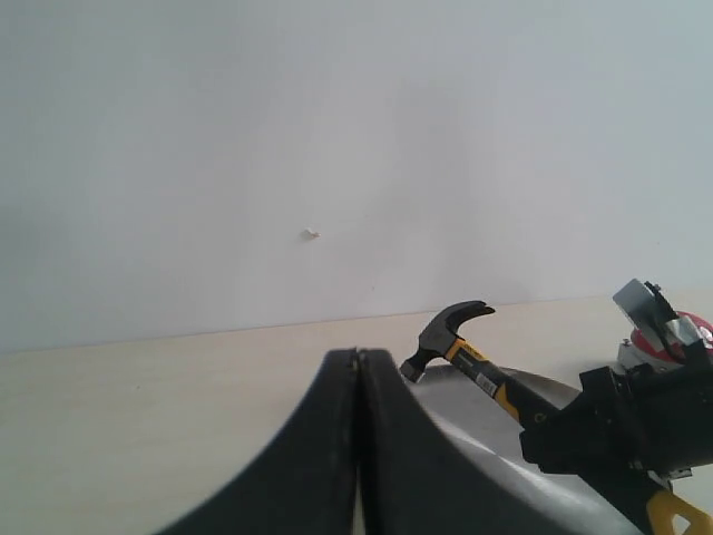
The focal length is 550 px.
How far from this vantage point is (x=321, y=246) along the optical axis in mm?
694

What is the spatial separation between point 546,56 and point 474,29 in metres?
0.105

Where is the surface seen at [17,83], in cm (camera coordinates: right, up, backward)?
(-33.7, 16.0, -55.4)

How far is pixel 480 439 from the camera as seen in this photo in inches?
19.19

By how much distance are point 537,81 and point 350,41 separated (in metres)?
0.247

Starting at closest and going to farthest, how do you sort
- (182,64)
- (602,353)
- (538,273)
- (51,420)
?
(51,420), (182,64), (602,353), (538,273)

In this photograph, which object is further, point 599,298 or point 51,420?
point 599,298

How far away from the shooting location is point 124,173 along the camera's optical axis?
60.7cm

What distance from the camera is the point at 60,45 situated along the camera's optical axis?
1.811 feet

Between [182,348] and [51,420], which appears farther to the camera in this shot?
[182,348]

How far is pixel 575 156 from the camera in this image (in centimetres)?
74.4

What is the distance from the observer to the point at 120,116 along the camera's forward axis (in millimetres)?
588

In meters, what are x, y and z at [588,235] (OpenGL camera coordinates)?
(0.337, 0.010, -0.793)

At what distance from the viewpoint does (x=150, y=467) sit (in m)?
0.451

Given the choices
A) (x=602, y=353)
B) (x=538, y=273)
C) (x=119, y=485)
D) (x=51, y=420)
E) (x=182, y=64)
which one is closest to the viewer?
(x=119, y=485)

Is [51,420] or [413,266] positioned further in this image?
[413,266]

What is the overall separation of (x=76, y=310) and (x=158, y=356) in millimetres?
111

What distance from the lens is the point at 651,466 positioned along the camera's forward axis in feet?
0.913

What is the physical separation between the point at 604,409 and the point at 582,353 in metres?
0.386

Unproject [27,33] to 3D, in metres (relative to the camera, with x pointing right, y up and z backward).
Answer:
(-0.320, 0.204, -0.542)

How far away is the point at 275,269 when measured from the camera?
2.259 feet

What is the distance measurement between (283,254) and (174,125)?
19.7cm

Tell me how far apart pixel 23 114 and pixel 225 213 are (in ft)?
0.737
